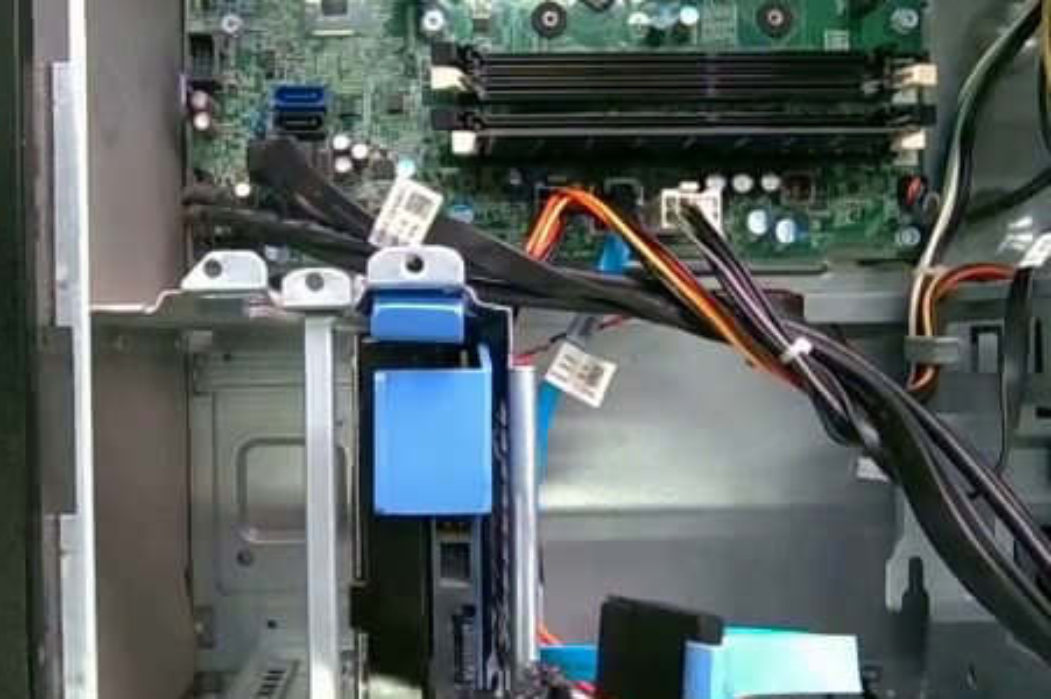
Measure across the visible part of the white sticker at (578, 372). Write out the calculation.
Real size ~ 1.7 cm
Endpoints: (552, 359), (606, 387)
Apparent size = sqrt((606 - 552)**2 + (387 - 359)**2) = 61 px
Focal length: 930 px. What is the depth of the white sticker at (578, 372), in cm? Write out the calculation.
Depth = focal length * real size / apparent size = 930 * 1.7 / 61 = 25.9 cm
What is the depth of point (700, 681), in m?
0.110
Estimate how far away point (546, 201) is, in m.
0.300
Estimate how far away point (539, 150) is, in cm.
29.2
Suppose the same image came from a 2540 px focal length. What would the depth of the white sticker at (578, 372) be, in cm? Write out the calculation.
Depth = focal length * real size / apparent size = 2540 * 1.7 / 61 = 70.8 cm
